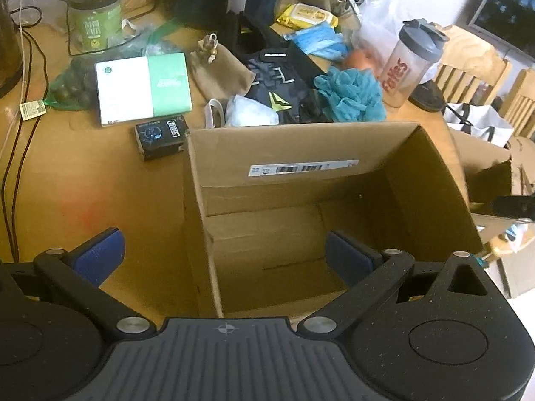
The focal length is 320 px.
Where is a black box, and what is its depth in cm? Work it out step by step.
Pixel: (160, 137)
Opposite edges: (158, 119), (167, 155)
Apparent size = sqrt((167 - 158)^2 + (155 - 119)^2) = 37 px
Actual size ≈ 5.1 cm
Depth = focal length * actual size / apparent size = 320 * 5.1 / 37 = 44.1 cm
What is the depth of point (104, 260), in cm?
11.2
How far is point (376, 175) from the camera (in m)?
0.360
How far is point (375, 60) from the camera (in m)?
0.553
